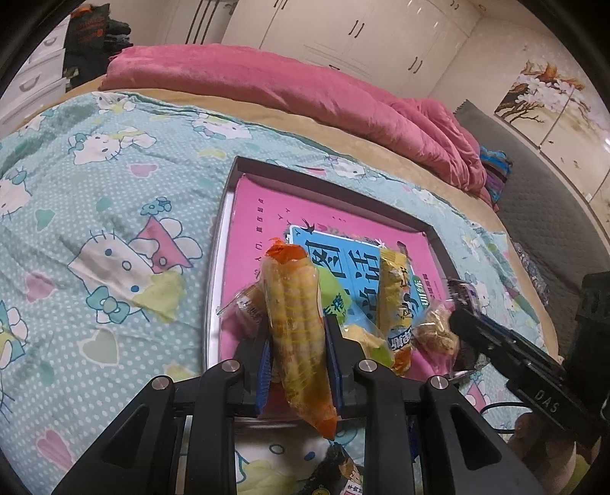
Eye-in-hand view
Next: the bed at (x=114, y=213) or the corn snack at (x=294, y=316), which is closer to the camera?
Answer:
The corn snack is closest.
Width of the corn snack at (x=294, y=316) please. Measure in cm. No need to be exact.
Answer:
Roughly 2 centimetres.
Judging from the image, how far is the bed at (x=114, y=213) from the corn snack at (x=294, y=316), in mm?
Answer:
roughly 178 millimetres
